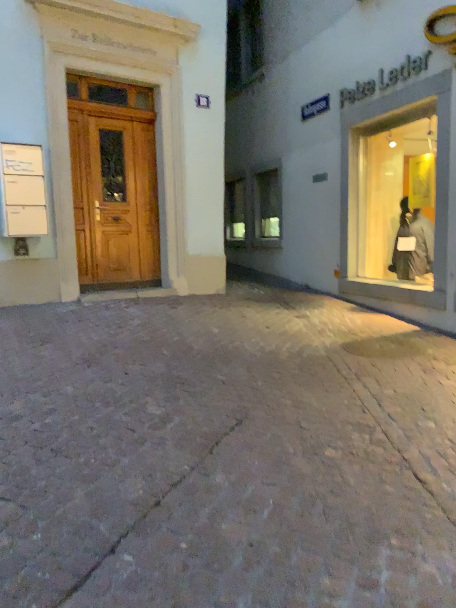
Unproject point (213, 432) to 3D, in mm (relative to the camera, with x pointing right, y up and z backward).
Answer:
(-72, -736, -2748)

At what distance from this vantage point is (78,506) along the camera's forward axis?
2029 millimetres

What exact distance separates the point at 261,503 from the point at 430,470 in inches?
36.3

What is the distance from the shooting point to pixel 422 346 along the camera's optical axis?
447 centimetres

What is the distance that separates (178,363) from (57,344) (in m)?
1.01

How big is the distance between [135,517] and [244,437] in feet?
2.87

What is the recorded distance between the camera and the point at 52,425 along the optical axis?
2.69 metres

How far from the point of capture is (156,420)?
2842mm

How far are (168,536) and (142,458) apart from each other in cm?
59

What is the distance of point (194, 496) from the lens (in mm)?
2150

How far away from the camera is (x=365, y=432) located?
2.86m

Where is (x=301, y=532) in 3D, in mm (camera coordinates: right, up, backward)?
(290, -913, -1960)

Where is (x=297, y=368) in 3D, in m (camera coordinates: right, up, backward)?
(0.54, -0.55, -3.88)

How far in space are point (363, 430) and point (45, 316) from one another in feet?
10.7

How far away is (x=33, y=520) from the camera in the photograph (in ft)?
6.33

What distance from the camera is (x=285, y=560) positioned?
1800 millimetres

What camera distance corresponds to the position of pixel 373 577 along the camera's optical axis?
174 centimetres

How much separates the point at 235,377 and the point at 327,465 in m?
1.23
